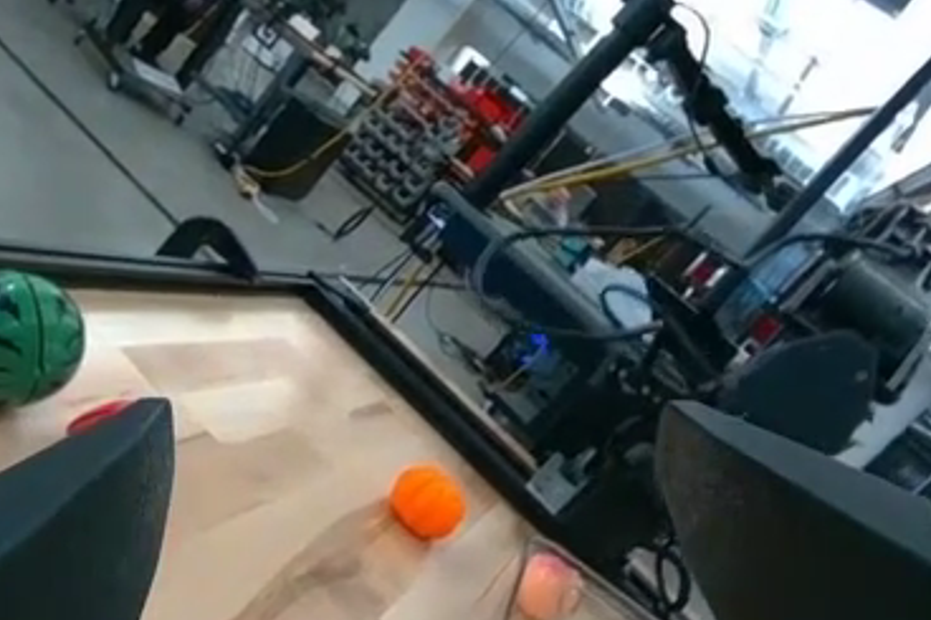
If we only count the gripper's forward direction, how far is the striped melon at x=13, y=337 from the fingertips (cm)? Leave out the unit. 21.8
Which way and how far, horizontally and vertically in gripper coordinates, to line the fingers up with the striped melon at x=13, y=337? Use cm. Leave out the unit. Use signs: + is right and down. [-15.0, 8.0]
